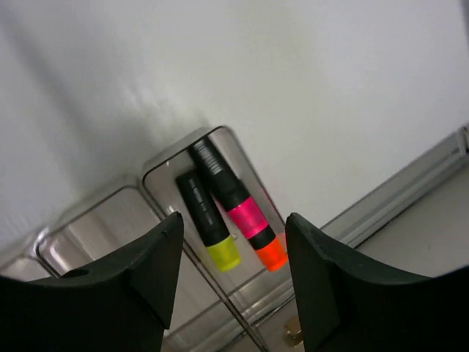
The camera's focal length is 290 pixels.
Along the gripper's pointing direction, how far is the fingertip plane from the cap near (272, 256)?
2.1in.
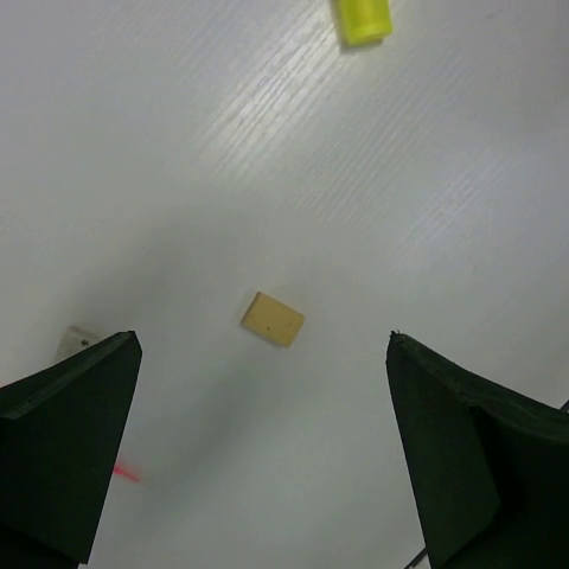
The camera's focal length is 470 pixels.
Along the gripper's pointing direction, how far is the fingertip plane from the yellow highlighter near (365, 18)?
7.5in.
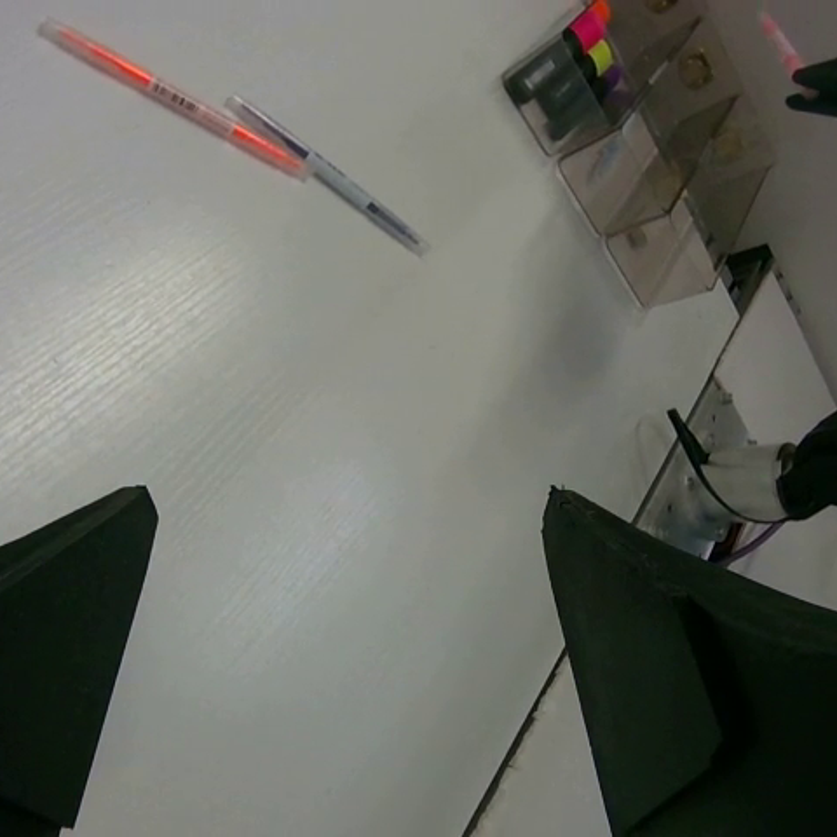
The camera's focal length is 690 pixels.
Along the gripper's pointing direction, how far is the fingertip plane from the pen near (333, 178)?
11.6in.
